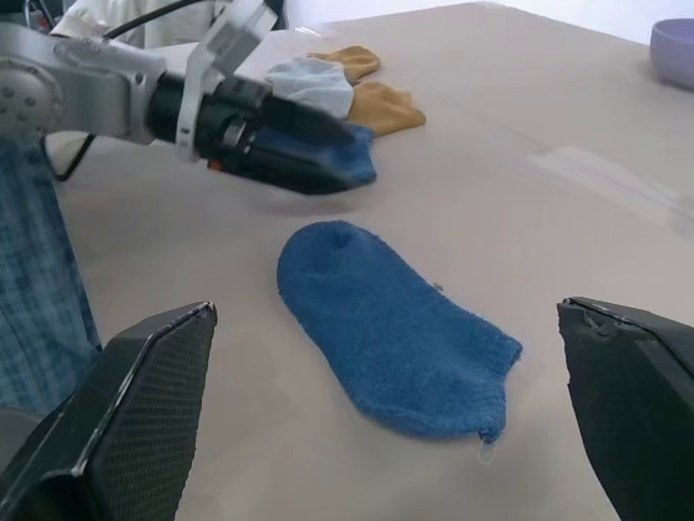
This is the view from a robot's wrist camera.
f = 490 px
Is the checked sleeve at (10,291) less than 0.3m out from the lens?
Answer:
nope
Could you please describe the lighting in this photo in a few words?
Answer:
Bright, with soft shadows
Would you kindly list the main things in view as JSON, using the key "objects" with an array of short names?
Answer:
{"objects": ["blue sock", "small pile of socks or cloths", "robot arm with black gripper", "black gripper fingers", "purple bowl-like container", "blue checked fabric", "table surface"]}
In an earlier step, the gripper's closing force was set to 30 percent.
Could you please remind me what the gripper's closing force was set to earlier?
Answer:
The gripper's closing force was set to 30 percent.
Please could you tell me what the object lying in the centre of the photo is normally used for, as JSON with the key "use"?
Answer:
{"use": "worn on the foot to keep it warm and comfortable"}
